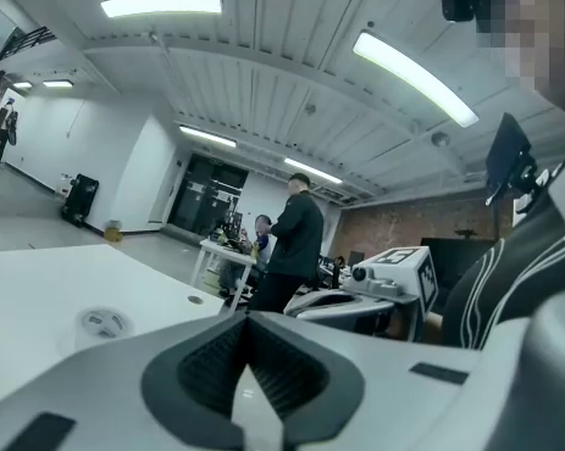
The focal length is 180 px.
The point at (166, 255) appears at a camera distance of 2.54 m.
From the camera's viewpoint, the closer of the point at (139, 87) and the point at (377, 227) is the point at (139, 87).
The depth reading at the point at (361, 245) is 3.52 m.
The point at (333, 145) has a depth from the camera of 2.71 m.
